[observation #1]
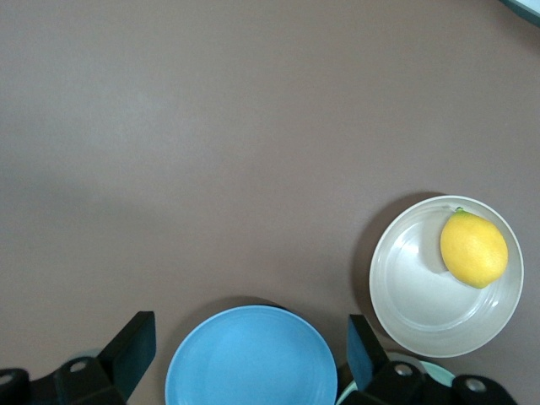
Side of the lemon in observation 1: right.
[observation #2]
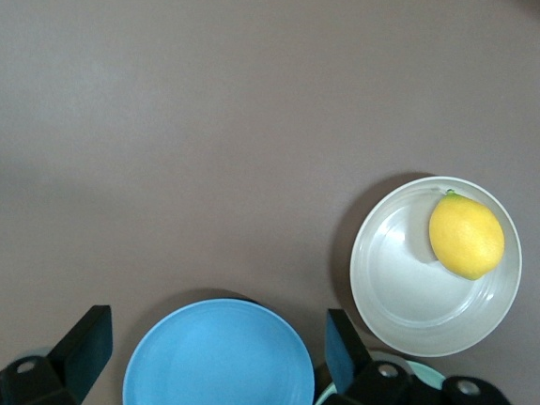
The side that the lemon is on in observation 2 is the right.
